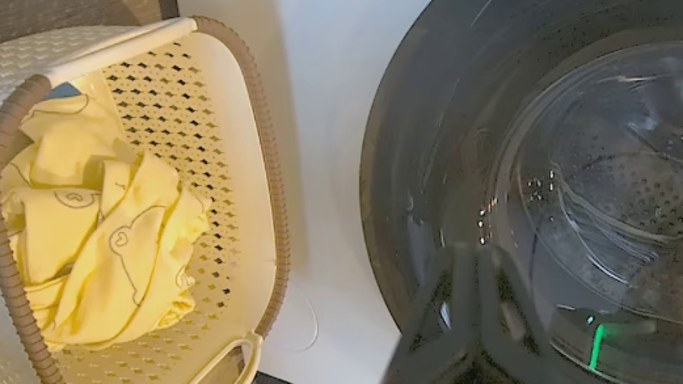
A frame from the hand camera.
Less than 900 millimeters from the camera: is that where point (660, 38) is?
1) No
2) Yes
2
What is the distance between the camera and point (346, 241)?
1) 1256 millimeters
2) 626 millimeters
2
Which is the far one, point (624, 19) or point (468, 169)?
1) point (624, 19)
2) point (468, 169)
2
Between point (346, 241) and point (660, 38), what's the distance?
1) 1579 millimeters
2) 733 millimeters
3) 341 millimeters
3
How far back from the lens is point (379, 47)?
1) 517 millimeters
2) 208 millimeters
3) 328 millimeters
1
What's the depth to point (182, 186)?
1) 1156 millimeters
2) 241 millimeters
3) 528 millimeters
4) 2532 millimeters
3
